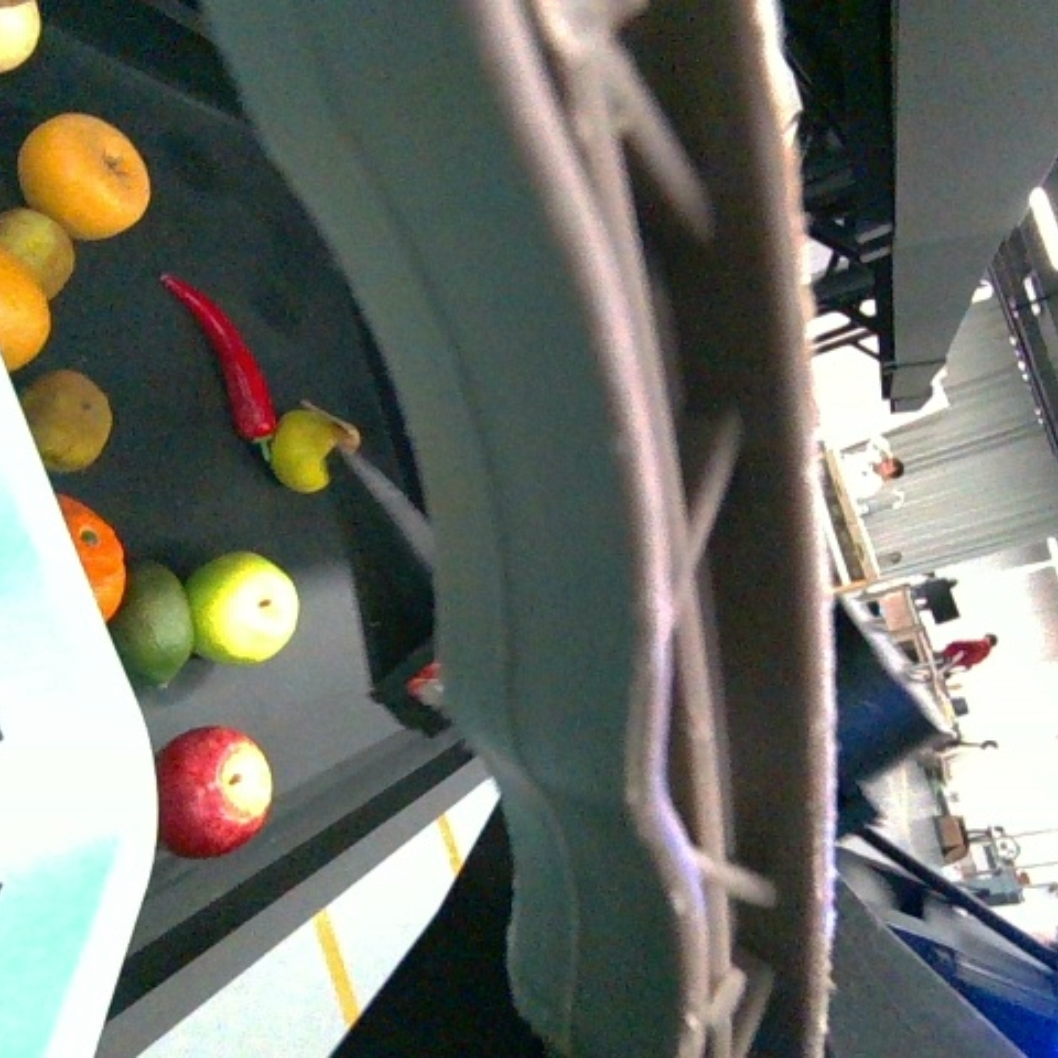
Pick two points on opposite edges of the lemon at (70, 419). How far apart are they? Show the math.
Actual size: about 6.1 cm
Opposite edges: (53, 371), (87, 466)
Size in the image = sqrt((87 - 53)^2 + (466 - 371)^2) = 101 px
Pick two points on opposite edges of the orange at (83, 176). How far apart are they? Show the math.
Actual size: about 7.9 cm
Opposite edges: (52, 219), (119, 131)
Size in the image = sqrt((119 - 52)^2 + (219 - 131)^2) = 111 px
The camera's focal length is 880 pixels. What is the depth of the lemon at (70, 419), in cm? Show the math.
Depth = focal length * actual size / size in the image = 880 * 6.1 / 101 = 53.1 cm
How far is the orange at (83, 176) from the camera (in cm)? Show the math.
Depth = focal length * actual size / size in the image = 880 * 7.9 / 111 = 62.6 cm
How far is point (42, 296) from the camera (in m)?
0.508
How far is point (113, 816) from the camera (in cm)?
23.2
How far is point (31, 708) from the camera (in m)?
0.223
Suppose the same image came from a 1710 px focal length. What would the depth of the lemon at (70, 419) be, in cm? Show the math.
Depth = focal length * actual size / size in the image = 1710 * 6.1 / 101 = 103.3 cm
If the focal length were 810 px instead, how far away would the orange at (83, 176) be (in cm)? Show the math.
Depth = focal length * actual size / size in the image = 810 * 7.9 / 111 = 57.6 cm
